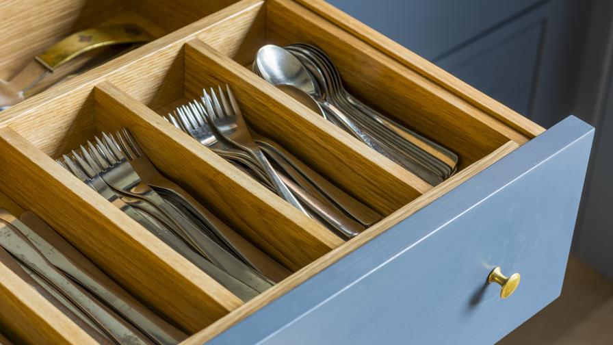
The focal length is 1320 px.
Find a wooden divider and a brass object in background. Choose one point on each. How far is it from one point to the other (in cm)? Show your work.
Wooden divider: at (304, 133), depth ≈ 95.4 cm
Brass object in background: at (91, 43), depth ≈ 112.3 cm
Difference across the image ≈ 19.9 cm
Depth difference = 112.3 - 95.4 = 16.9 cm
Total distance = sqrt(difference across the image^2 + depth difference^2) = sqrt(19.9^2 + 16.9^2) = 26.1 cm
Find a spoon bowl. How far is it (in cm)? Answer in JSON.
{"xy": [284, 70], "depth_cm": 103.4}
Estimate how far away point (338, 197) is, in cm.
94.6
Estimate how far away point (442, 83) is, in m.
0.982
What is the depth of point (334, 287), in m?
0.819
